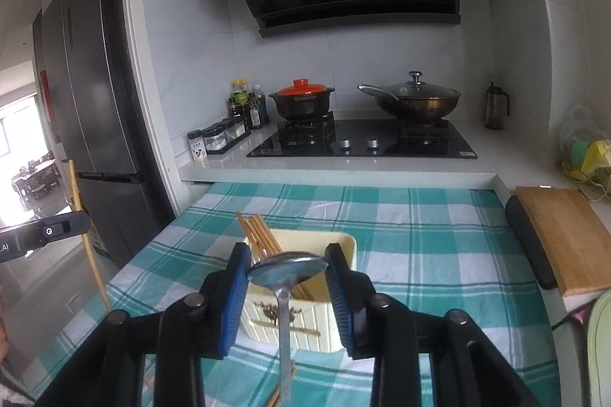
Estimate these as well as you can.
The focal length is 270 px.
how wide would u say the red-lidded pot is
0.209 meters.
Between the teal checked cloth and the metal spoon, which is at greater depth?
The teal checked cloth.
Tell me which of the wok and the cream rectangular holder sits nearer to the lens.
The cream rectangular holder.
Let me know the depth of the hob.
0.863 meters.
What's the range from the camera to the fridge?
0.874 meters.
